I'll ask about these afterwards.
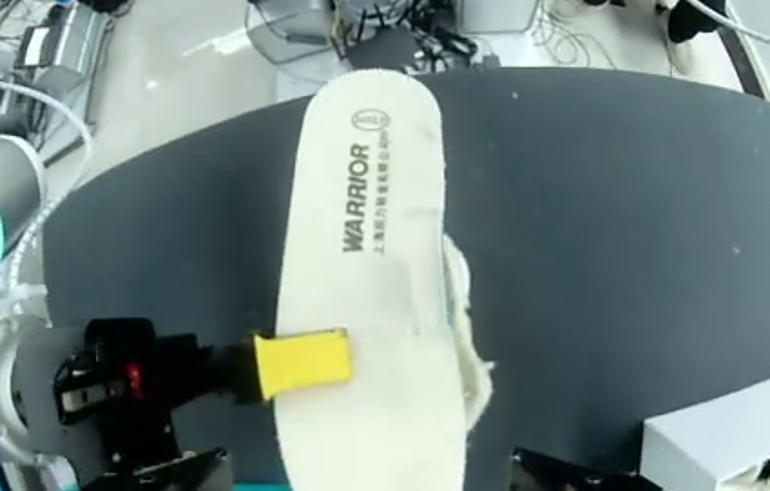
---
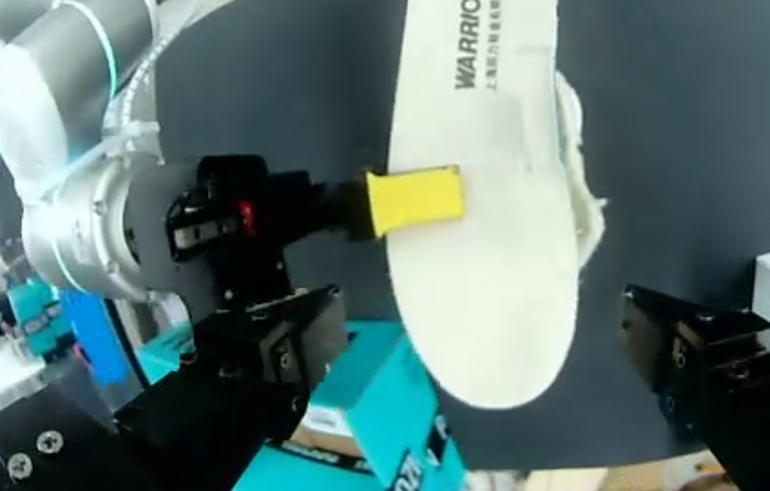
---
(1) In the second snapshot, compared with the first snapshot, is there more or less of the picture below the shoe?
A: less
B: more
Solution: B
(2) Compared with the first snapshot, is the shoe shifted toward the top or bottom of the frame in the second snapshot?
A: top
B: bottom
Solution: A
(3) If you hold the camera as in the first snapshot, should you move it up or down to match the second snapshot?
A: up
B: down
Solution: B
